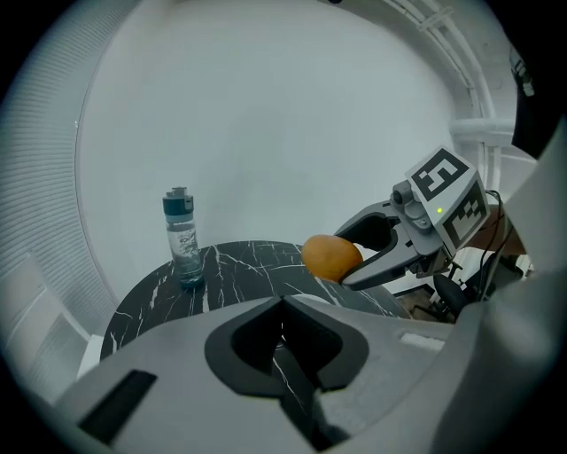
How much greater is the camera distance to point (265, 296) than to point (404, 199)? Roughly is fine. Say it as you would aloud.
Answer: eight inches
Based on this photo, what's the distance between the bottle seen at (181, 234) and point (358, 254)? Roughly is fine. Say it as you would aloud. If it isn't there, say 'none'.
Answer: fourteen inches
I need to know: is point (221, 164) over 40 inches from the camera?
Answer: no
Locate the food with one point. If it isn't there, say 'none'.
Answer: (330, 258)
